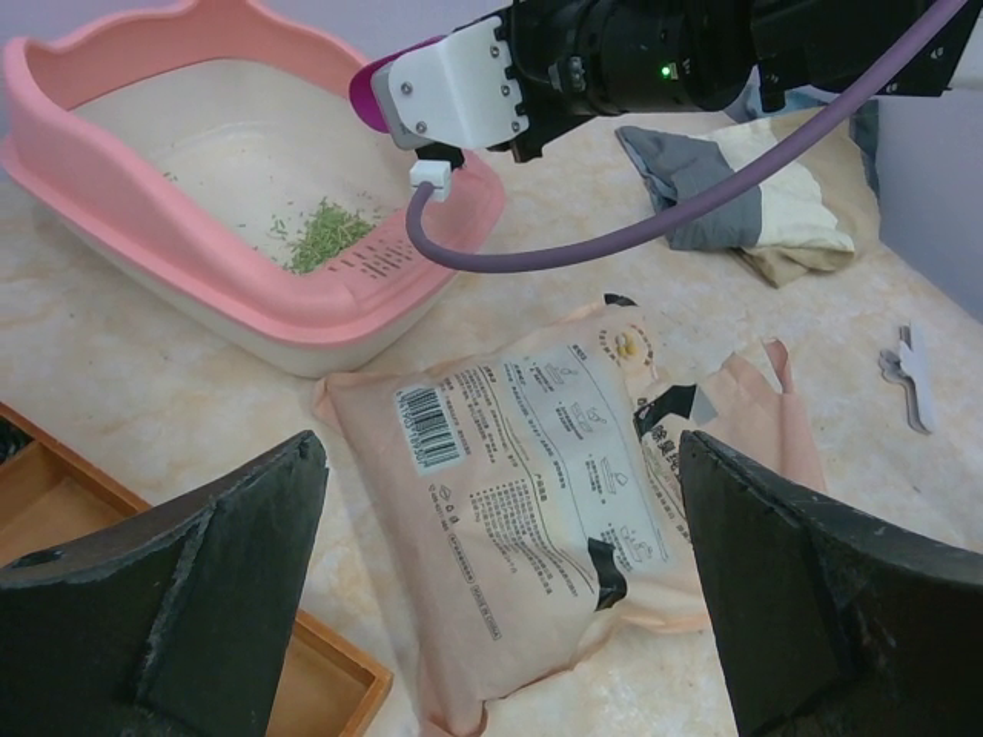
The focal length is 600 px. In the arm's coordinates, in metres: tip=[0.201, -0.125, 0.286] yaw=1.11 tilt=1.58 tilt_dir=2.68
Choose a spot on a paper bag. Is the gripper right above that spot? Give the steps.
Paper bag: pixel (538, 446)
Going straight down, the gripper lands at: (437, 681)
Offset right in the picture ≈ 0.054 m
Offset up in the picture ≈ 0.136 m
Picture right, in the arm's axes = (cos(yaw), sin(yaw)) = (cos(1.11), sin(1.11)) = (0.445, 0.896)
Picture up, in the arm's axes = (-sin(yaw), cos(yaw)) = (-0.896, 0.445)
Move = offset right × picture right + offset up × picture up = 0.054 × (0.445, 0.896) + 0.136 × (-0.896, 0.445) = (-0.098, 0.109) m
Goal = tip + move = (0.201, -0.125) + (-0.098, 0.109) = (0.103, -0.016) m
Length of the move = √((-0.098)² + 0.109²) = 0.147 m
Lined up (within 0.02 m)? 0.147 ≥ 0.02, so no
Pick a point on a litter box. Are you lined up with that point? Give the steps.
Litter box: pixel (186, 247)
Going straight down, the gripper lands at: (437, 681)
Offset right in the picture ≈ -0.192 m
Offset up in the picture ≈ 0.235 m
Picture right, in the arm's axes = (cos(yaw), sin(yaw)) = (cos(1.11), sin(1.11)) = (0.445, 0.896)
Picture up, in the arm's axes = (-sin(yaw), cos(yaw)) = (-0.896, 0.445)
Move = offset right × picture right + offset up × picture up = -0.192 × (0.445, 0.896) + 0.235 × (-0.896, 0.445) = (-0.296, -0.067) m
Goal = tip + move = (0.201, -0.125) + (-0.296, -0.067) = (-0.095, -0.192) m
Length of the move = √((-0.296)² + (-0.067)²) = 0.303 m
Lined up (within 0.02 m)? 0.303 ≥ 0.02, so no
